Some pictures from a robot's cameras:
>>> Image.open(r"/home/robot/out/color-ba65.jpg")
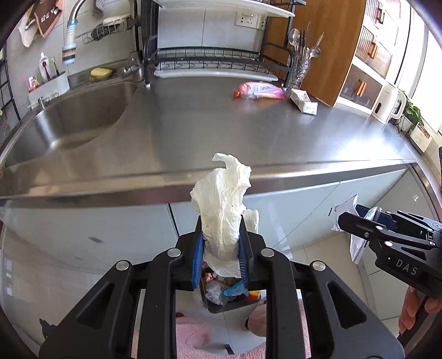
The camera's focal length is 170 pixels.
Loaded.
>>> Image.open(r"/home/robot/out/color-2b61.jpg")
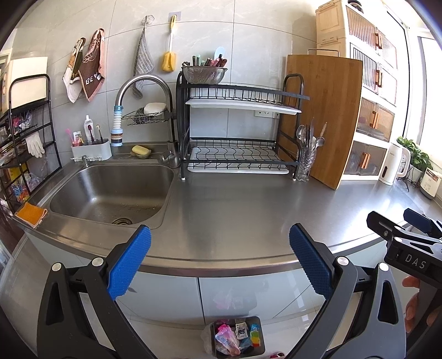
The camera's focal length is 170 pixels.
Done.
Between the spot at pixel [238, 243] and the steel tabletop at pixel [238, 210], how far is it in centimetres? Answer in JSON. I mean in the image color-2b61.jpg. {"value_cm": 10.7}
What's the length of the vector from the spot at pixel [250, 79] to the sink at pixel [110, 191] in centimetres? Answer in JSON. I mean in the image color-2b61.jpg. {"value_cm": 83.6}
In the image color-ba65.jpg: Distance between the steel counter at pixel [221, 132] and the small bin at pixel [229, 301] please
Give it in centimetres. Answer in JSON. {"value_cm": 64.5}
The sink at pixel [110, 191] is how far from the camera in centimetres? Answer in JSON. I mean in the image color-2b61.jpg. {"value_cm": 72.3}
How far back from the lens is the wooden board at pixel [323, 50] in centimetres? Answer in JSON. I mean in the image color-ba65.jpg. {"value_cm": 34.5}
